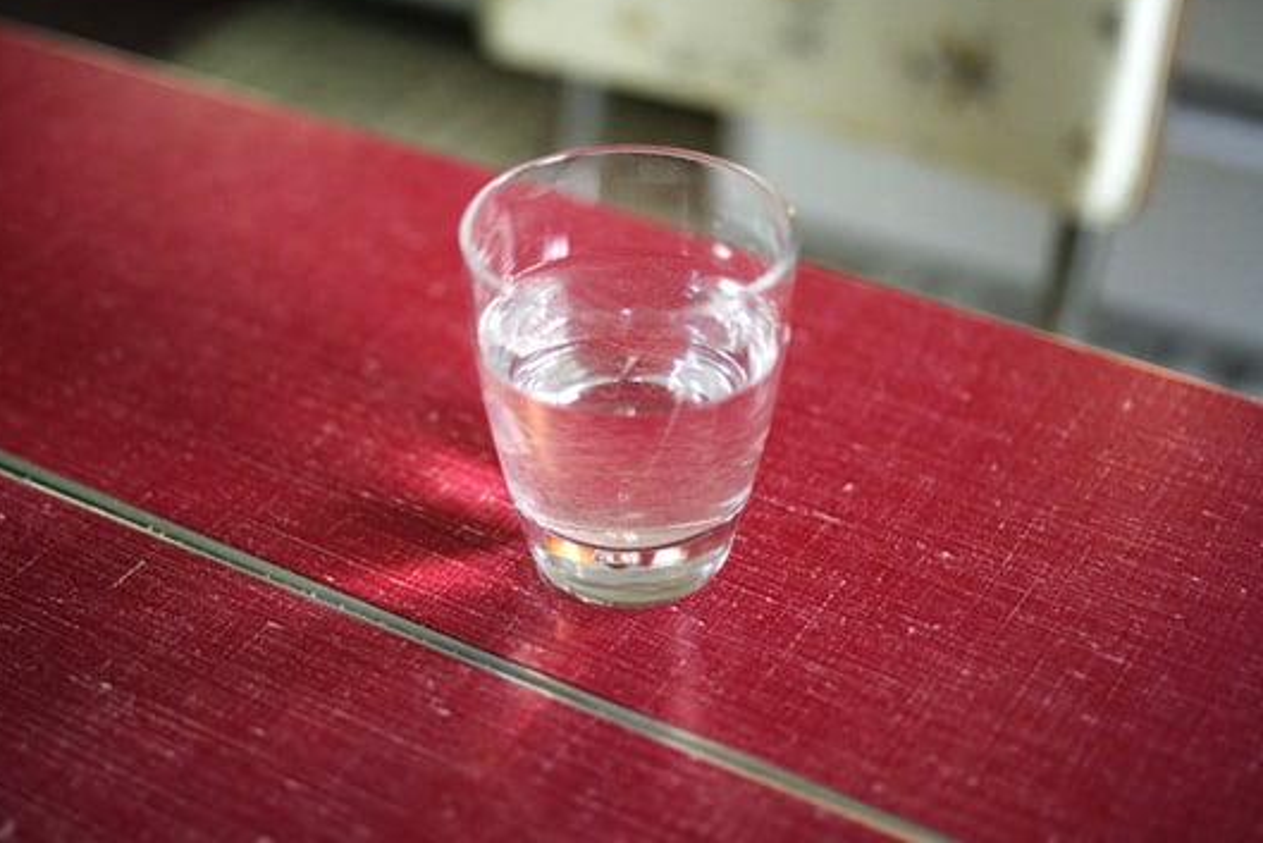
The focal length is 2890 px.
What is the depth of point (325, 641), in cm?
73.2
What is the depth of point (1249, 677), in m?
0.72
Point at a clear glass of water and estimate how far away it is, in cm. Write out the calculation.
Pixel: (629, 357)
Edge pixels: (629, 146), (629, 605)
Size in the image = 605 - 146 = 459 px
Real size ≈ 12.1 cm
Distance = focal length × real size / size in the image = 2890 × 12.1 / 459 = 76.2 cm
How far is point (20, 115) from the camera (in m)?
0.97
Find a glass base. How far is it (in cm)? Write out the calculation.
Pixel: (629, 567)
Edge pixels: (538, 567), (724, 562)
Size in the image = √((724 - 538)² + (567 - 562)²) = 186 px
Real size ≈ 4.8 cm
Distance = focal length × real size / size in the image = 2890 × 4.8 / 186 = 74.6 cm
